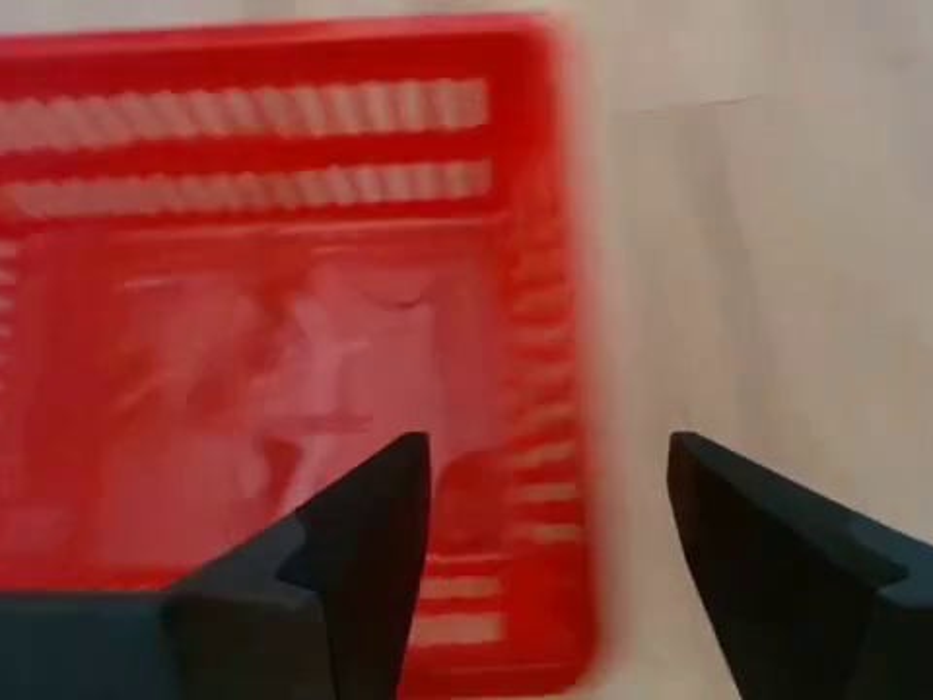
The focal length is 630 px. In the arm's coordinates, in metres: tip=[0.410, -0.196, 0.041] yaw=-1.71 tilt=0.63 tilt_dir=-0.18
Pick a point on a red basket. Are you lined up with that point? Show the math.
Red basket: pixel (216, 259)
Going straight down, the gripper lands at: (525, 485)
Gap right in the image ≈ -0.078 m
Gap up in the image ≈ 0.056 m
Image right, in the arm's axes = (cos(yaw), sin(yaw)) = (cos(-1.71), sin(-1.71)) = (-0.139, -0.990)
Image up, in the arm's axes = (-sin(yaw), cos(yaw)) = (0.990, -0.139)
Move = gap right * image right + gap up * image up = -0.078 * (-0.139, -0.990) + 0.056 * (0.990, -0.139) = (0.066, 0.069) m
Target = tip + move = (0.410, -0.196) + (0.066, 0.069) = (0.476, -0.127) m
Length of the move = sqrt(0.066^2 + 0.069^2) = 0.095 m
Lined up (within 0.02 m)? 0.095 >= 0.02, so no
